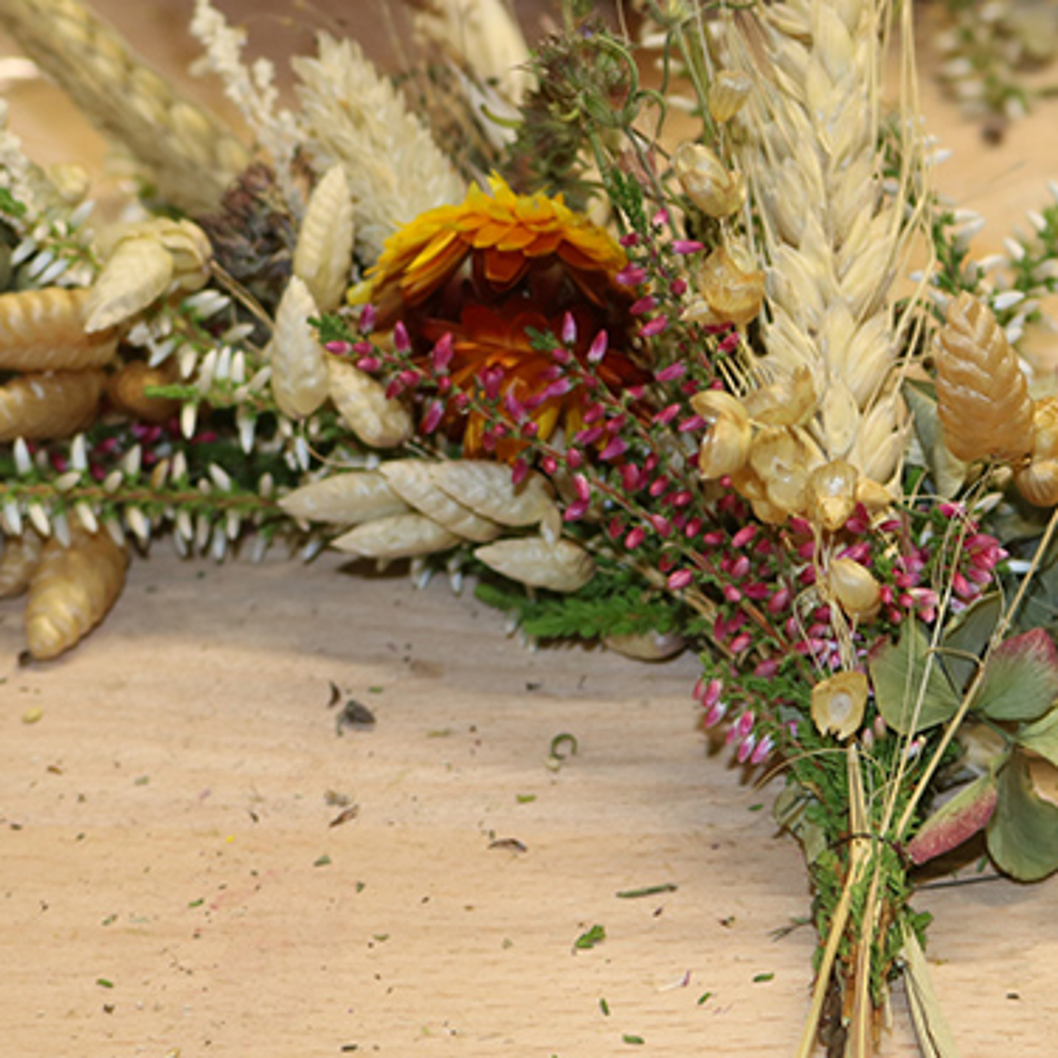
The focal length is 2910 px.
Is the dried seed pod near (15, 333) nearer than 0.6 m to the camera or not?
yes
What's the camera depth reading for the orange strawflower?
about 0.374 m
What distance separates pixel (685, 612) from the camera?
about 0.394 m
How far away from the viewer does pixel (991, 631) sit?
about 0.371 m
